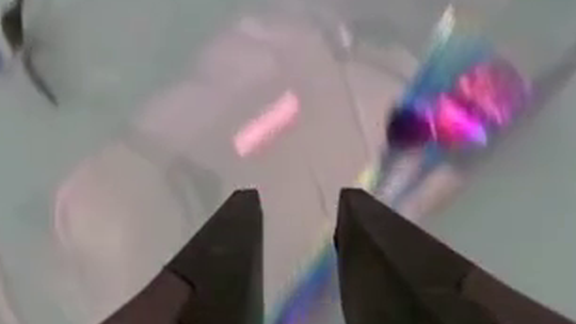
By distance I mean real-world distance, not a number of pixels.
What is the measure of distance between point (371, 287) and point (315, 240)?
207 millimetres

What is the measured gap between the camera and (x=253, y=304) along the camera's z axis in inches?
3.24

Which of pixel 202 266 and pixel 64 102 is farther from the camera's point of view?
pixel 64 102

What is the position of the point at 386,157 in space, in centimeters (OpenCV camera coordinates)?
(4.6, -0.3, 29.8)

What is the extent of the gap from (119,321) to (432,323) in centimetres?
3.3

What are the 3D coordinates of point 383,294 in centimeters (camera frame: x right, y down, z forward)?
(1.2, 1.7, 8.4)

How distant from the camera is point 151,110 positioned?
0.34 meters

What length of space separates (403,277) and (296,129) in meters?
0.24

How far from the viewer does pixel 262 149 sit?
0.31 metres

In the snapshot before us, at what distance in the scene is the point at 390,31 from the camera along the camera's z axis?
12.46 inches

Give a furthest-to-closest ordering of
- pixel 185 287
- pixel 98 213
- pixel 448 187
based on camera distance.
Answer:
pixel 98 213 > pixel 448 187 > pixel 185 287

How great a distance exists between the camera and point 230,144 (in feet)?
1.05

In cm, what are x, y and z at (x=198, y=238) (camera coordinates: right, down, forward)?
(-1.3, 1.1, 8.6)

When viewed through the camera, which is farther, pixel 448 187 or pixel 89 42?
pixel 89 42

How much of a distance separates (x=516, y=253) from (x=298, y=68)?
13.7 cm

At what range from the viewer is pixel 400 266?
7.8 cm

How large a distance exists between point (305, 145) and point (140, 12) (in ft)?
0.45

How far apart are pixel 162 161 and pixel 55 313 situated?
9.7 centimetres

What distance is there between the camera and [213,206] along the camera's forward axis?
1.022 ft

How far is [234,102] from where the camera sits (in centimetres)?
32.6

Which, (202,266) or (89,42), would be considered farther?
(89,42)

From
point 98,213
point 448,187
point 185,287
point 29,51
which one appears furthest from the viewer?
point 29,51

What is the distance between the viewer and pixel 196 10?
349 millimetres
